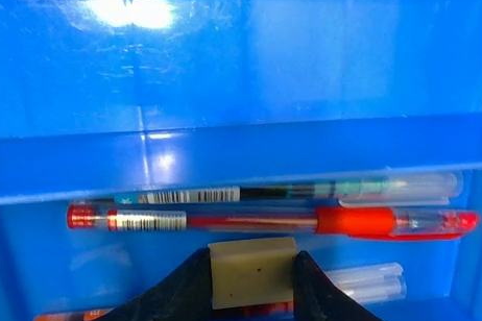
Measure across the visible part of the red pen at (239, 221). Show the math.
Physical size ≈ 14.9 cm
Edges: (67, 219), (476, 225)
Size in the image = √((476 - 67)² + (225 - 219)²) = 409 px
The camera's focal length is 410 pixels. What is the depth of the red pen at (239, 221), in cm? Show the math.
Depth = focal length · physical size / size in the image = 410 · 14.9 / 409 = 14.9 cm
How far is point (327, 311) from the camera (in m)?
0.09
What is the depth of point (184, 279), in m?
0.11
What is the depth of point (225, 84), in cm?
13.2
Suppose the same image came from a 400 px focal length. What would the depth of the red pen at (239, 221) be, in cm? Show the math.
Depth = focal length · physical size / size in the image = 400 · 14.9 / 409 = 14.6 cm
